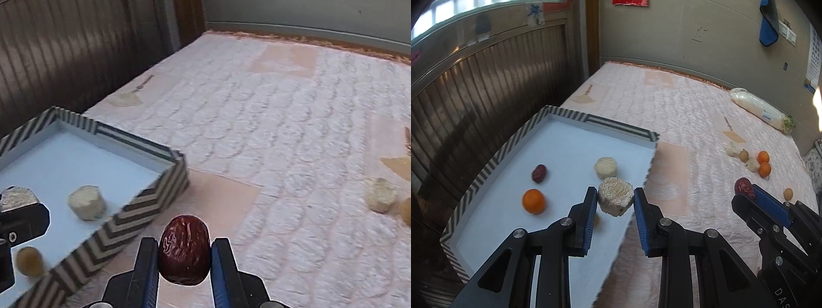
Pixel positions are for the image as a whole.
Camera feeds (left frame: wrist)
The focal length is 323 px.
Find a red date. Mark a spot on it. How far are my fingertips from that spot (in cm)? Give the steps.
Where the fingertips would meet: pixel (179, 255), depth ≈ 12.9 cm
Red date: pixel (184, 249), depth ≈ 11.4 cm
Ahead = object depth - fingertip depth = 11.4 - 12.9 = -1.5 cm
Right of the fingertips ≈ 0.1 cm
Down from the fingertips ≈ -0.6 cm
Distance = sqrt(ahead^2 + right^2 + down^2) = sqrt((-1.5)^2 + 0.1^2 + (-0.6)^2) = 1.6 cm
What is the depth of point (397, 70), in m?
0.44
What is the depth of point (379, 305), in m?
0.17
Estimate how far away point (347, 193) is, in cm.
25.7
